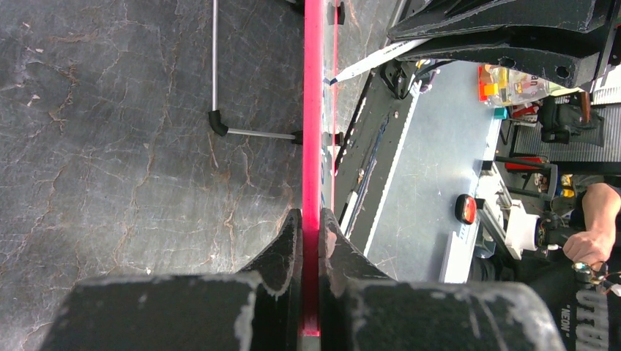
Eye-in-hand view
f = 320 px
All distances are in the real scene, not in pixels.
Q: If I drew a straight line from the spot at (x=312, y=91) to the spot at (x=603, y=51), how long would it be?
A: approximately 6.7 inches
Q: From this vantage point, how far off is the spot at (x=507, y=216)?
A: approximately 37.3 inches
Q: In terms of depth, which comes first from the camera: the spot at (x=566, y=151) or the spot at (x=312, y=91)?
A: the spot at (x=312, y=91)
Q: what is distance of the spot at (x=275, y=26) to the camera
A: approximately 13.7 inches
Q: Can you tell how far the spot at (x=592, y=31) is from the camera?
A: approximately 6.7 inches
